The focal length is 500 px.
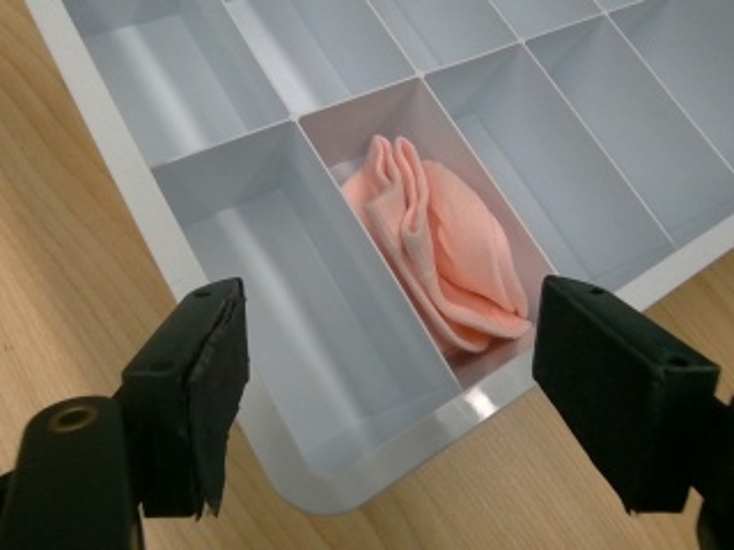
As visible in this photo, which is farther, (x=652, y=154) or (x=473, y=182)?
(x=652, y=154)

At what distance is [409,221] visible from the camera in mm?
183

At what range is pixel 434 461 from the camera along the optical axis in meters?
0.20

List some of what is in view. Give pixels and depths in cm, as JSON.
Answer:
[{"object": "folded pink cloth", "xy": [446, 246], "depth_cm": 18.9}]

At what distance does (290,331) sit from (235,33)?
12.2cm

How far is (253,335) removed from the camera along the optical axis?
0.20 metres

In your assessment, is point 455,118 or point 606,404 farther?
point 455,118

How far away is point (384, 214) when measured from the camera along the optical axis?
0.596 ft

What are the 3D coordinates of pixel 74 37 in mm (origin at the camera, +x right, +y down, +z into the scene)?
(-85, -69, 141)

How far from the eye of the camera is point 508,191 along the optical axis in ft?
0.86

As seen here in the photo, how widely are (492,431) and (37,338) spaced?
0.19 metres

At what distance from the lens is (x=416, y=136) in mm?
223

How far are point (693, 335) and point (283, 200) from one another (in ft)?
0.72

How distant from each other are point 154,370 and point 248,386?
0.06 m

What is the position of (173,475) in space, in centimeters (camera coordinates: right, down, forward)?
(-2.6, 2.7, 6.6)

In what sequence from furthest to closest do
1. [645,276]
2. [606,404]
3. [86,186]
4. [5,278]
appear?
[86,186]
[5,278]
[645,276]
[606,404]

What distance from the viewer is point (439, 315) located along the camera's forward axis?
17.9cm

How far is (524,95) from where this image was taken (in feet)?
0.79
